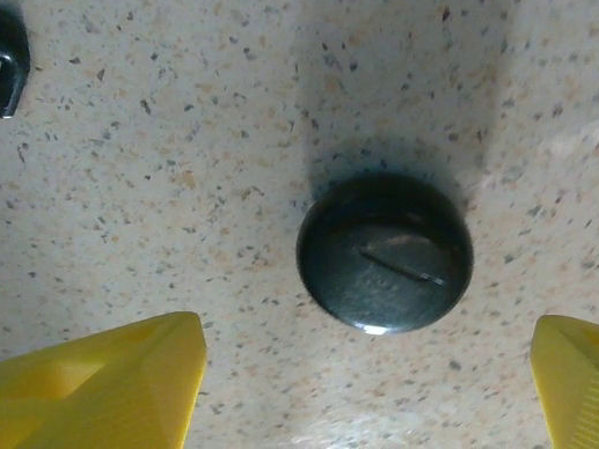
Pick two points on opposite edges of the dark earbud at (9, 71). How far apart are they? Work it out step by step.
True size ≈ 3.0 cm
Opposite edges: (9, 10), (9, 117)
Apparent size = 117 - 10 = 107 px
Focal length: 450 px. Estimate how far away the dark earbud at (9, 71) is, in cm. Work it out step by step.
Depth = focal length * true size / apparent size = 450 * 3.0 / 107 = 12.6 cm
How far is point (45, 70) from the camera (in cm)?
12.6
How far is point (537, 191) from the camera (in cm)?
12.6
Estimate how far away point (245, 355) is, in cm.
16.8
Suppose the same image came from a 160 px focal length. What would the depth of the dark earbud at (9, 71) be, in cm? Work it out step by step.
Depth = focal length * true size / apparent size = 160 * 3.0 / 107 = 4.5 cm
